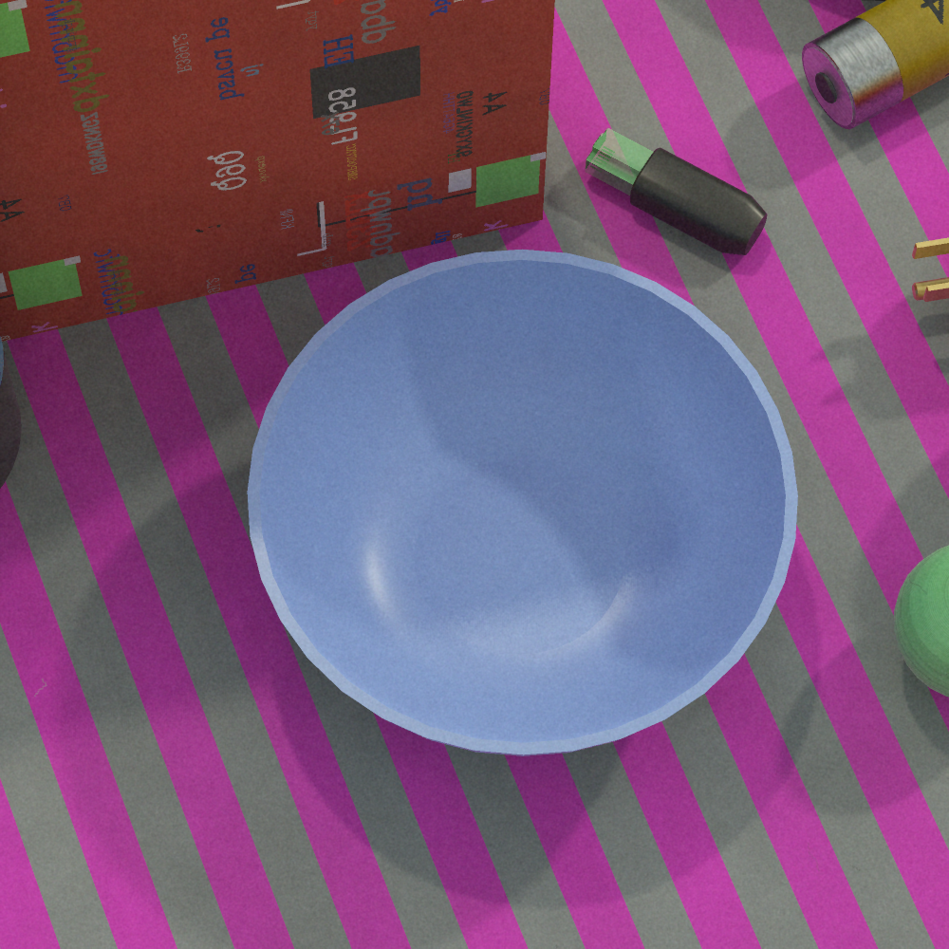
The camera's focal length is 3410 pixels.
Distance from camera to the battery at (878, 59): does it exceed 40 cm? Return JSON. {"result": true}
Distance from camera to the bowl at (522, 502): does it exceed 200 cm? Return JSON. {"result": false}
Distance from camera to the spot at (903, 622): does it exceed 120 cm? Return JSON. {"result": false}
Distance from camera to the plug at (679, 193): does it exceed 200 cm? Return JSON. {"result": false}
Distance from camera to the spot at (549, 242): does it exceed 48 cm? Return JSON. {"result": true}
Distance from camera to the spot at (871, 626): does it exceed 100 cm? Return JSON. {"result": false}
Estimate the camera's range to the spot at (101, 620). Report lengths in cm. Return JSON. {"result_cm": 86.8}
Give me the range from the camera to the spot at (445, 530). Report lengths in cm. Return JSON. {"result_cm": 87.4}
